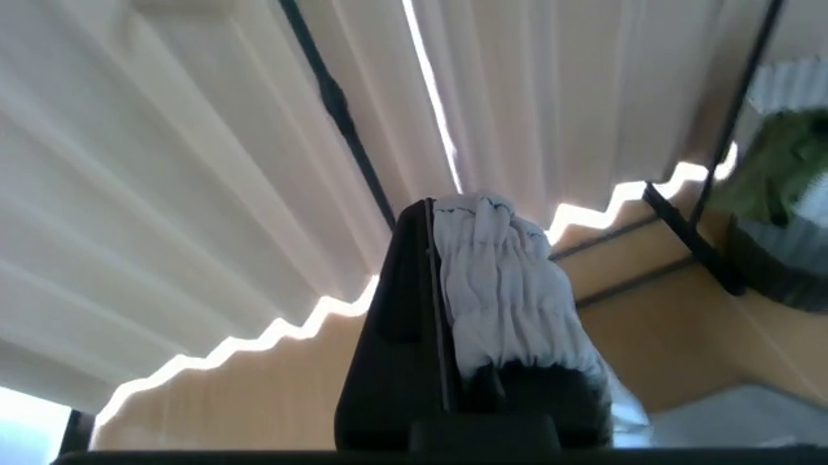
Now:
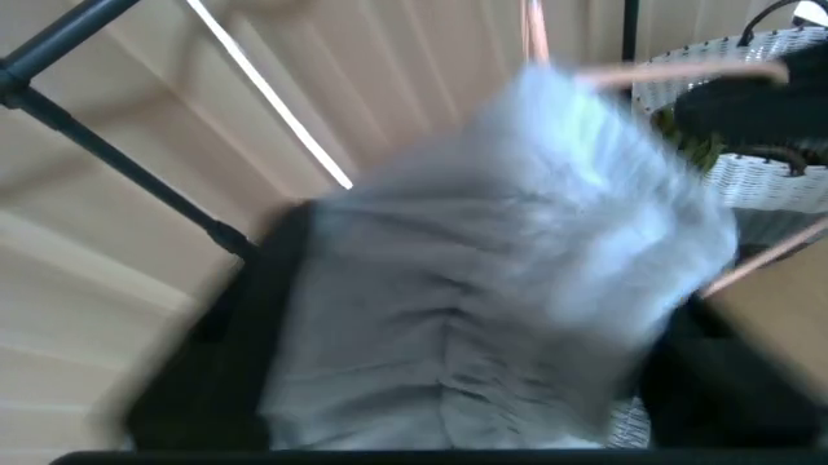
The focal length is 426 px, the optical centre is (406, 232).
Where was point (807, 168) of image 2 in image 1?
out of view
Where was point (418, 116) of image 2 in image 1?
[528, 63]
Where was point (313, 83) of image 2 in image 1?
out of view
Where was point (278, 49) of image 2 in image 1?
out of view
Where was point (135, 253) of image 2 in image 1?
[233, 116]
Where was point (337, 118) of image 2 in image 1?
[455, 36]
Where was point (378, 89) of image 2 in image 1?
[501, 20]
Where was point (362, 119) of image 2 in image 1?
[476, 48]
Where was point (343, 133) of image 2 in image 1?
[455, 56]
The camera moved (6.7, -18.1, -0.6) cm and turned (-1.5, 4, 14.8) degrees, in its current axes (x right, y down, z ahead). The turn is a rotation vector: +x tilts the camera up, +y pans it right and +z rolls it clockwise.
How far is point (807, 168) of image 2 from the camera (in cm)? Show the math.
Match in image 1: out of view, so can't triangulate
Estimated depth ≈ 70.6 cm
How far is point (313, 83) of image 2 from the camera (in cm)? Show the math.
Match in image 1: out of view, so can't triangulate
Estimated depth ≈ 73.5 cm
